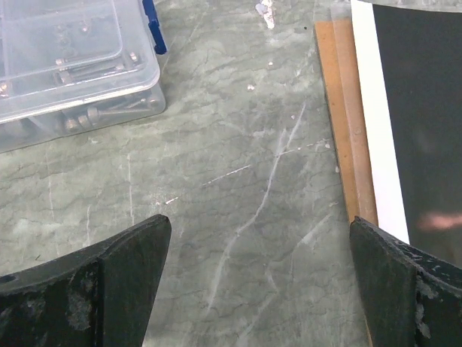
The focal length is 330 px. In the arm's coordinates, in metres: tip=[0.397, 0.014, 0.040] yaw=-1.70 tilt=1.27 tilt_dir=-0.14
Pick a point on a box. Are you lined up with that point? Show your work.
Box: pixel (56, 67)
Going straight down, the gripper lands at: (257, 234)
Offset right in the image: about -0.097 m
Offset up in the image: about 0.066 m
Image right, in the arm's axes = (cos(yaw), sin(yaw)) = (cos(-1.70), sin(-1.70)) = (-0.129, -0.992)
Image up, in the arm's axes = (-sin(yaw), cos(yaw)) = (0.992, -0.129)
Move = offset right * image right + offset up * image up = -0.097 * (-0.129, -0.992) + 0.066 * (0.992, -0.129) = (0.078, 0.088) m
New position = tip + move = (0.397, 0.014) + (0.078, 0.088) = (0.475, 0.102) m
Distance to move = sqrt(0.078^2 + 0.088^2) = 0.118 m
Lined up (within 0.02 m)? 0.118 >= 0.02, so no
